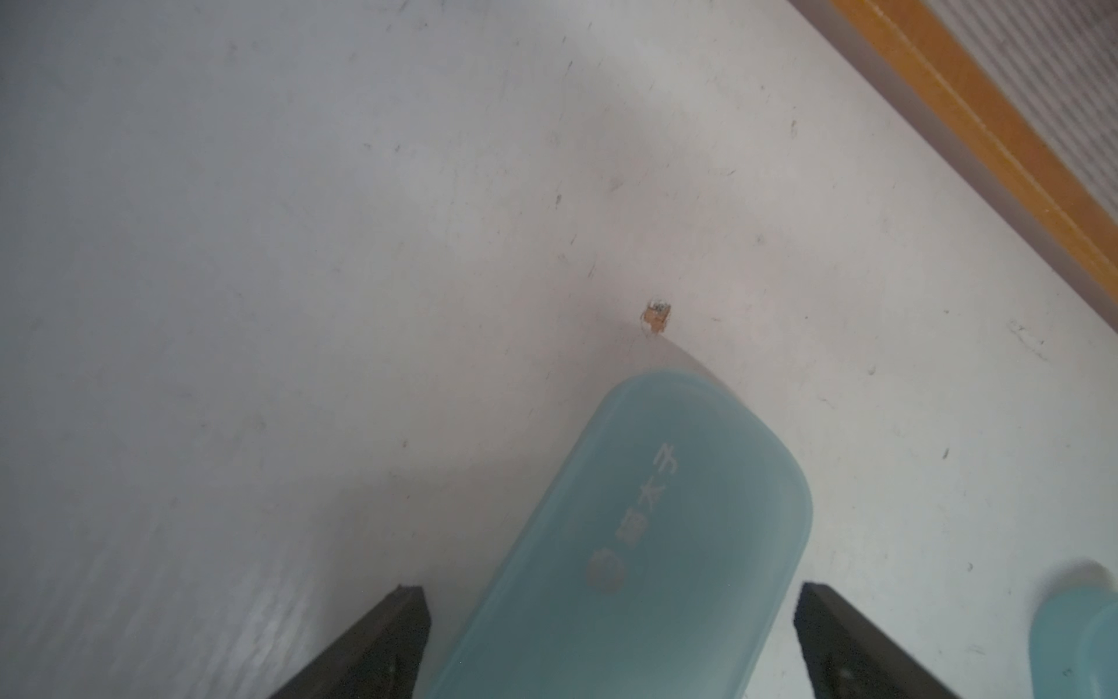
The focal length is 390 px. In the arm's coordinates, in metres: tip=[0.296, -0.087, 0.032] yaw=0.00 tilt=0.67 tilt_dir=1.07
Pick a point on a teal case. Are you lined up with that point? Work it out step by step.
Teal case: at (634, 595)
Where the gripper would land if lowered straight down: (576, 575)
Offset right in the picture ≈ 0.017 m
Offset up in the picture ≈ -0.007 m
Picture right, in the arm's axes = (cos(yaw), sin(yaw)) = (cos(0.00), sin(0.00)) = (1.000, 0.000)
Picture up, in the arm's axes = (-sin(yaw), cos(yaw)) = (0.000, 1.000)
Move = offset right × picture right + offset up × picture up = 0.017 × (1.000, 0.000) + (-0.007) × (0.000, 1.000) = (0.017, -0.007) m
New position = tip + move = (0.296, -0.087) + (0.017, -0.007) = (0.313, -0.094) m
Distance to move = √(0.017² + (-0.007)²) = 0.018 m
Lined up (within 0.02 m)? 0.018 < 0.02, so yes
